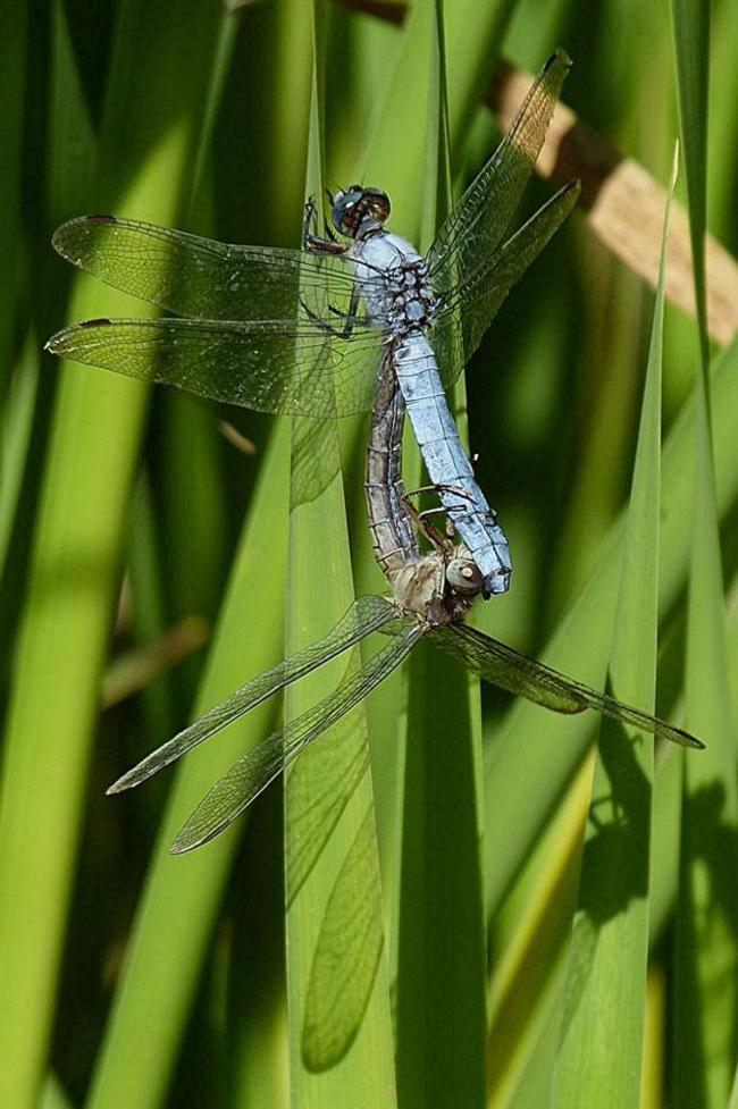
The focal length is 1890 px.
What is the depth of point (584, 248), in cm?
25.4
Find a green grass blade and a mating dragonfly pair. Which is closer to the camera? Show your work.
Green grass blade: pixel (349, 855), depth ≈ 17.5 cm
Mating dragonfly pair: pixel (349, 369), depth ≈ 20.8 cm
Compare the depths: 17.5 < 20.8
Closer: green grass blade
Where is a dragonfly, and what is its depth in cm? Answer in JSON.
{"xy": [403, 626], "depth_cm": 19.0}
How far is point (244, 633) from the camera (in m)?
0.201
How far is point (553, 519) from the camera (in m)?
0.253
